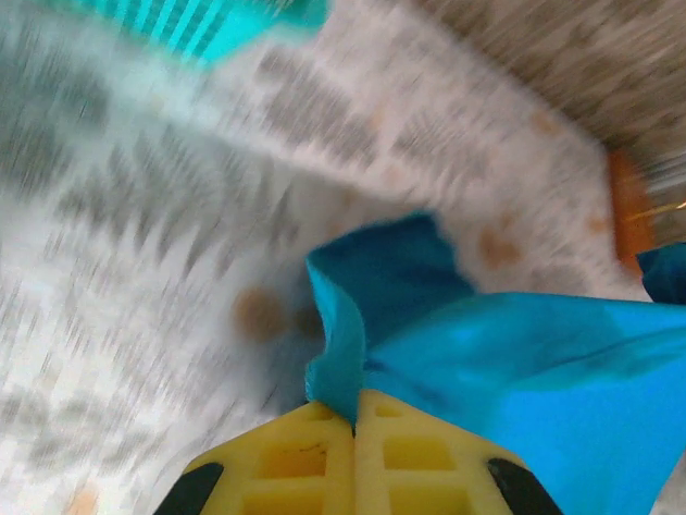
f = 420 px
**between point [369, 197] and point [446, 47] which is further from camera**
Point [446, 47], I'd say.

**camera to point [345, 233] distance pls
Answer in cm.**
About 35.7 cm from the camera.

**What is the depth value of the brown block @ [624, 209] (cm)?**
Looks like 70.1 cm.

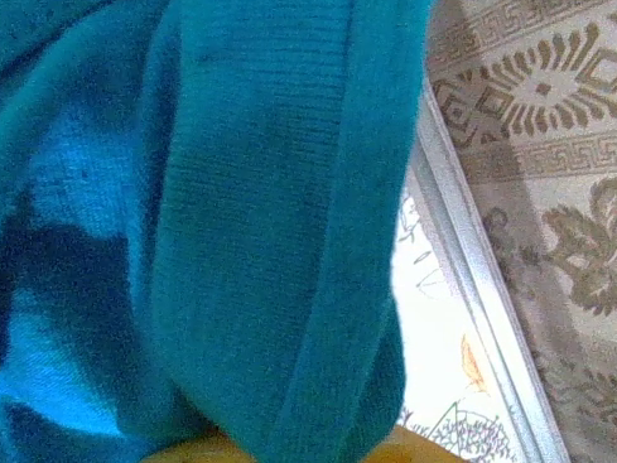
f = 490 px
**between point [104, 153] and point [350, 379] which is further from camera**
Point [104, 153], I'd say.

**camera to the shirt @ [271, 254] distance pls
Answer in cm.**
About 7.4 cm from the camera.

**What is the depth value of point [212, 35] (cm)?**
Looks like 7.9 cm.

